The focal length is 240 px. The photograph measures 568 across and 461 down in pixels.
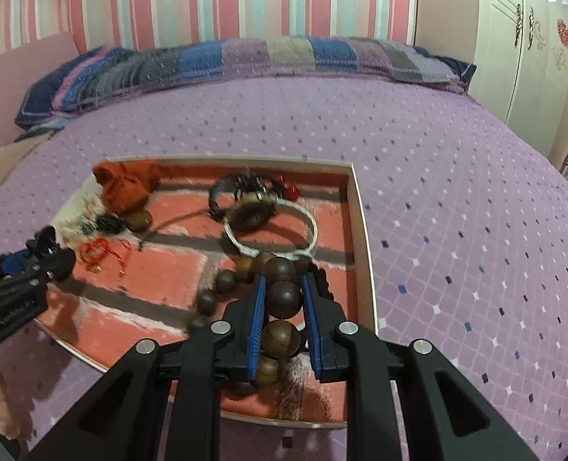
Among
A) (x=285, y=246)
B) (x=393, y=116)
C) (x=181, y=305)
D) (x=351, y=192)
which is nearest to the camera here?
(x=181, y=305)

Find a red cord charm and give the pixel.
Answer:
(96,252)

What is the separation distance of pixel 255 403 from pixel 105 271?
0.590 ft

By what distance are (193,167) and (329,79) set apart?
656mm

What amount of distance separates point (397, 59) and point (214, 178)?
0.99 m

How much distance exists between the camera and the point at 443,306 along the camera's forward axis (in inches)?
6.70

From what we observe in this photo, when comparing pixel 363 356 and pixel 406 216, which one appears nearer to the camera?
pixel 363 356

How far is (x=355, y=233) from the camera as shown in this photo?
0.21 meters

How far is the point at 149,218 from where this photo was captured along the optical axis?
228mm

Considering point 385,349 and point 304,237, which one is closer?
point 385,349

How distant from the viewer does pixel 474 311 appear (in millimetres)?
161

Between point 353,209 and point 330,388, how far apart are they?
6.19 inches

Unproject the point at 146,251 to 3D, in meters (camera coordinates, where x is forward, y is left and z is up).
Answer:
(0.209, 0.132, -0.021)

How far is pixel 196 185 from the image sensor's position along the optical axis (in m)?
0.28

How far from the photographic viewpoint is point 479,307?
163 millimetres

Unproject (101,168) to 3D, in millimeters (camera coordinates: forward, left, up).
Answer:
(215, 207, 69)

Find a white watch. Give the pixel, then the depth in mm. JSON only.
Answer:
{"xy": [273, 227], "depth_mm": 232}

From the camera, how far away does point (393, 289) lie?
7.35 inches

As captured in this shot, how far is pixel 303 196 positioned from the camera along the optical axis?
264 mm
